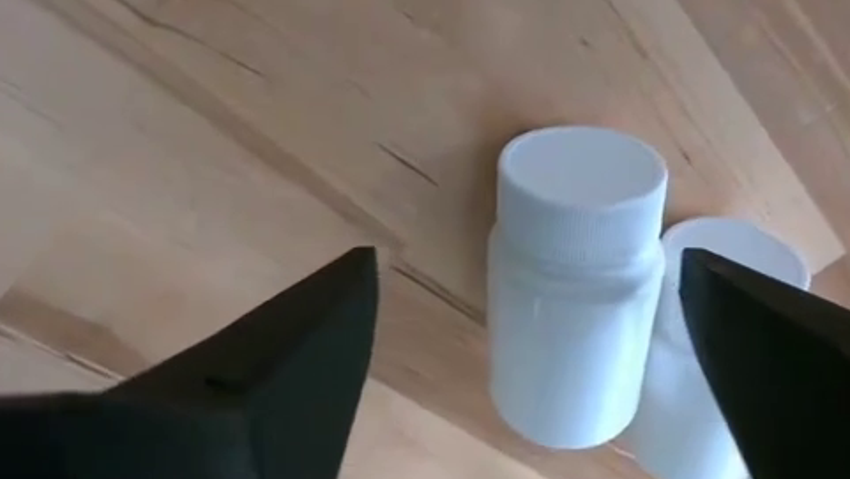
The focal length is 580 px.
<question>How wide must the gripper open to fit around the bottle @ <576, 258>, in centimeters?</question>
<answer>Approximately 3.7 cm.</answer>
